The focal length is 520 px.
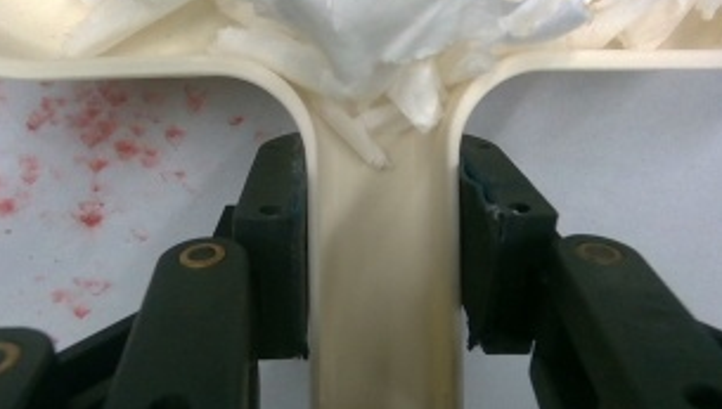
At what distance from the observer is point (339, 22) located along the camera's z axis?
0.080 meters

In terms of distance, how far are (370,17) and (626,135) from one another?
0.066 m

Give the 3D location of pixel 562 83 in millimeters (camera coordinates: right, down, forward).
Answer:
(42, -25, 110)

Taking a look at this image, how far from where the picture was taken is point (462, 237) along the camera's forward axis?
0.085 meters

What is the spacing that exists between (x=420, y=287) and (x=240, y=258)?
0.044m

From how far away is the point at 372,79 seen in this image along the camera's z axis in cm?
8.7

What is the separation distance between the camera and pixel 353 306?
9.8cm

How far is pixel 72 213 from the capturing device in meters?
0.107

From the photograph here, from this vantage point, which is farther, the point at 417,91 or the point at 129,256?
the point at 129,256

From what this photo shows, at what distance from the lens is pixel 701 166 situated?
11.5 centimetres

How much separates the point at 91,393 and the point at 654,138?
11.6 centimetres

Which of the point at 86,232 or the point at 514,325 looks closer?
the point at 514,325

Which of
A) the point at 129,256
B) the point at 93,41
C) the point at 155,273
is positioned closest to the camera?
the point at 155,273

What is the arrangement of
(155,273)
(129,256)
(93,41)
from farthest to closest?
(129,256), (93,41), (155,273)

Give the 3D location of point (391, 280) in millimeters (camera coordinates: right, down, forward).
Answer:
(6, 15, 100)

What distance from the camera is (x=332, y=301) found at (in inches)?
3.83

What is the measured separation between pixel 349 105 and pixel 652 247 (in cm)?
7.8

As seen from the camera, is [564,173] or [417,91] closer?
[417,91]

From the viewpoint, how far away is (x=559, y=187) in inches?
4.47

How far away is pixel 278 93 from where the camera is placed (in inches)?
3.22

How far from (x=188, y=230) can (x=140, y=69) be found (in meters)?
0.041

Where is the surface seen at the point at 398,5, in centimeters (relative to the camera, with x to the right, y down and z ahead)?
(0.6, -3.1, 7.9)
